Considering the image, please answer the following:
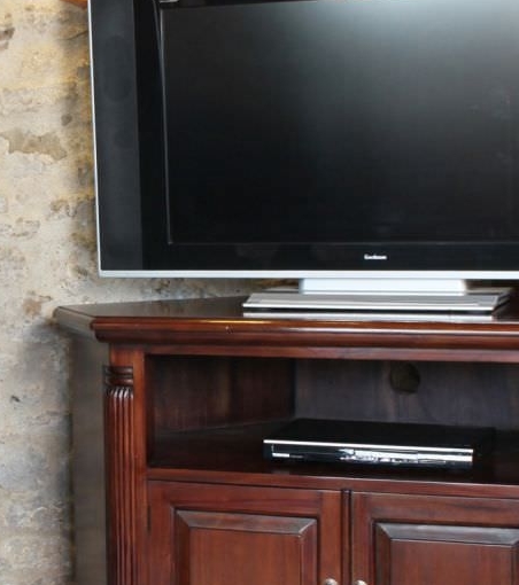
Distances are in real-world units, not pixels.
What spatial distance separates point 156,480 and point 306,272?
20.3 inches

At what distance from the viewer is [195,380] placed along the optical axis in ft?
10.6

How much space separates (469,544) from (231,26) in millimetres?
1148

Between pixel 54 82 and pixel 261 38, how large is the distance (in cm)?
57

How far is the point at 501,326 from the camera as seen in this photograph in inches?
104

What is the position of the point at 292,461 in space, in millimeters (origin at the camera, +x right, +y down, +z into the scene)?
(65, 339, 2951)

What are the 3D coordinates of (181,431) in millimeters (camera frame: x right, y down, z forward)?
(-169, 304, 3225)

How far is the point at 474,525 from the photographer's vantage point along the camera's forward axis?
2.74 metres

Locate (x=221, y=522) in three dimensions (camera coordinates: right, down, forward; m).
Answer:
(-0.08, 0.45, 2.90)

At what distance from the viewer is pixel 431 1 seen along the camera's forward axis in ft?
9.47

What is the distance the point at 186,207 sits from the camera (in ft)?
10.2

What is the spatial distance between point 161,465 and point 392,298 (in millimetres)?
568

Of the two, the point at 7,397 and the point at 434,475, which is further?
the point at 7,397

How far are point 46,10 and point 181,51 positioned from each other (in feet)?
1.37

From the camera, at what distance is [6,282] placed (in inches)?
131

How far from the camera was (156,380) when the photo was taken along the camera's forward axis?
10.4ft

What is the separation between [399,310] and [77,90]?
3.22 feet

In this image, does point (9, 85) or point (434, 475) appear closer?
point (434, 475)

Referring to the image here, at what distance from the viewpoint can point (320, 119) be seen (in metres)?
2.99

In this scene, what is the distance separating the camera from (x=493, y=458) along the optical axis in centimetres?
293
